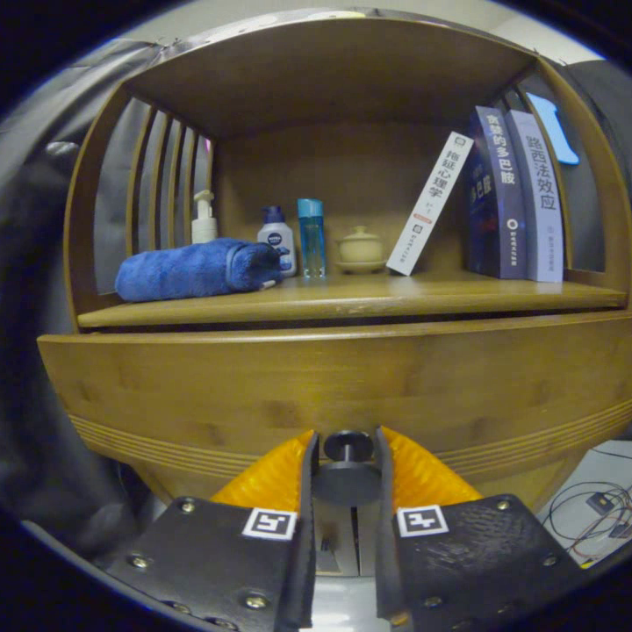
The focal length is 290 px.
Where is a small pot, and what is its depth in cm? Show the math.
Pixel: (361, 247)
Opposite edges: (339, 245), (381, 243)
Size in pixels = √((381 − 339)² + (245 − 243)²) = 42 px
Physical size ≈ 6.3 cm
Distance = focal length × physical size / size in pixels = 290 × 6.3 / 42 = 43.5 cm
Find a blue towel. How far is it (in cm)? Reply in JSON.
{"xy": [224, 266], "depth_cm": 24.2}
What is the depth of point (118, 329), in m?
0.189
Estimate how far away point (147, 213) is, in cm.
29.5
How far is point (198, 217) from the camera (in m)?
0.408
